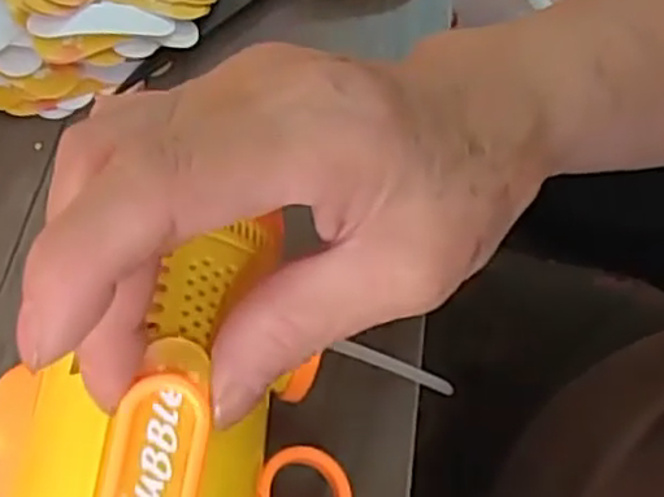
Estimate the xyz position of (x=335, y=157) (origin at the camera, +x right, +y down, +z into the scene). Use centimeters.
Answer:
(0.1, -1.7, 15.9)

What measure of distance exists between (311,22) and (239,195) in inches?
7.61

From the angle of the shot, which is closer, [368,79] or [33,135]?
[368,79]

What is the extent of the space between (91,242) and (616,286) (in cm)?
34.7

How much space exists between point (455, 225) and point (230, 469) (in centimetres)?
7.6

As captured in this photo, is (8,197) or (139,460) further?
(8,197)

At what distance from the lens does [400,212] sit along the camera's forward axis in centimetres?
17.5

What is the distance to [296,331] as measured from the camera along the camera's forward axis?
184 millimetres

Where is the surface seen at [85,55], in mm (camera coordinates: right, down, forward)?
(-85, -67, 281)

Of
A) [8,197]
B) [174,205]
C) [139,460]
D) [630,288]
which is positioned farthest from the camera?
[630,288]

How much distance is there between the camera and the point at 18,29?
0.281 m

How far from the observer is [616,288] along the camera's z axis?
1.435 ft

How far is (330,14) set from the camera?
0.333m

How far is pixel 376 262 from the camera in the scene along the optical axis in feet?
0.585

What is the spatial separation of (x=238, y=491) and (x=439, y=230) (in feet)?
0.252

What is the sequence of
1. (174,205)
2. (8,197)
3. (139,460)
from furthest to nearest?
(8,197), (139,460), (174,205)

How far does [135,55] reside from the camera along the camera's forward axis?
0.290 meters

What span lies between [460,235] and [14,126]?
0.177 metres

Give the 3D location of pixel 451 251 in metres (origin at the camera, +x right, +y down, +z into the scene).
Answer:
(0.025, 0.000, 0.181)

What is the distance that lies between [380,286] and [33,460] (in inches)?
3.42

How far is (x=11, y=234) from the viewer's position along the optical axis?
0.271 m

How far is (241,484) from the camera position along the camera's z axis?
0.201 metres
